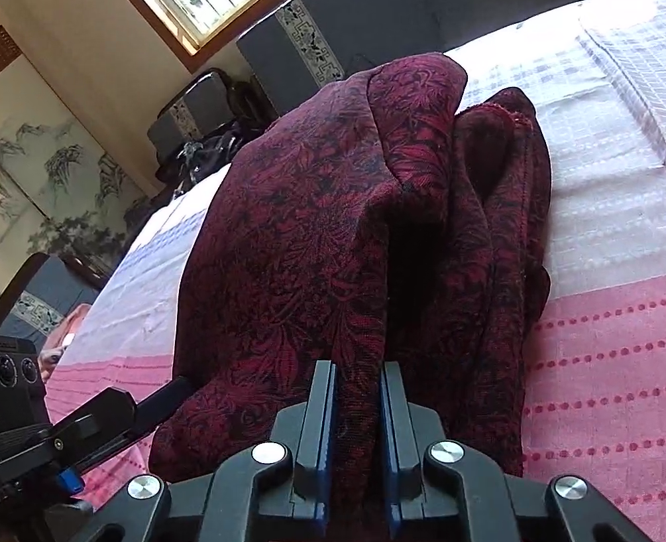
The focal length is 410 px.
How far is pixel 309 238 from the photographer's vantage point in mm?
160

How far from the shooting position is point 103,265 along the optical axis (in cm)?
193.8

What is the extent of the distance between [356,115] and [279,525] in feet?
0.586

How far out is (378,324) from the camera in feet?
0.405

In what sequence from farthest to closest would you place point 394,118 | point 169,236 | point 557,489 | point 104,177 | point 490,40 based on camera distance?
point 104,177 > point 169,236 > point 490,40 > point 394,118 > point 557,489

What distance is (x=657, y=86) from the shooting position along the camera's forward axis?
20.3 cm

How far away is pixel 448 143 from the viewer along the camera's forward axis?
6.31 inches

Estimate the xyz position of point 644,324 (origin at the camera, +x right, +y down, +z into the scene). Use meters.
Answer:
(0.128, 0.023, 0.132)

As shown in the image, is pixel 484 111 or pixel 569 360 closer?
pixel 569 360

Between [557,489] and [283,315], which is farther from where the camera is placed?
[283,315]

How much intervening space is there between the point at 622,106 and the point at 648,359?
20.0 centimetres

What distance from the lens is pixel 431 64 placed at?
0.200m

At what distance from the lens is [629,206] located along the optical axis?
172 mm

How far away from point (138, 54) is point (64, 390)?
1.684m

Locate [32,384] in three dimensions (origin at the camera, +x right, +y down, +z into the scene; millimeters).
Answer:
(-207, 77, 216)

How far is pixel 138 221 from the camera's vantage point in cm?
207.4

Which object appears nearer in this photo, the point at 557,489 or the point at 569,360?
the point at 557,489

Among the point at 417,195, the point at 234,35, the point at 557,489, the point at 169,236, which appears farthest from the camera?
the point at 234,35

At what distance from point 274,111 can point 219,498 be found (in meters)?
1.656

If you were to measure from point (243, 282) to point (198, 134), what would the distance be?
1.695 metres

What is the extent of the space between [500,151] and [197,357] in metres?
0.197

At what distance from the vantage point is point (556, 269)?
0.180 metres

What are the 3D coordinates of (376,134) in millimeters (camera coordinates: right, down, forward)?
(19, -60, 172)
